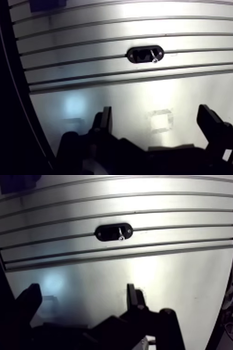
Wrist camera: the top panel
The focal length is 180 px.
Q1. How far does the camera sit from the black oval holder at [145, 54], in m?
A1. It's roughly 0.477 meters from the lens.

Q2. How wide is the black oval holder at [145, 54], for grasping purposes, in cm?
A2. It measures about 4.5 centimeters.

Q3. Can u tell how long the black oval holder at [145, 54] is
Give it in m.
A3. 0.109 meters.

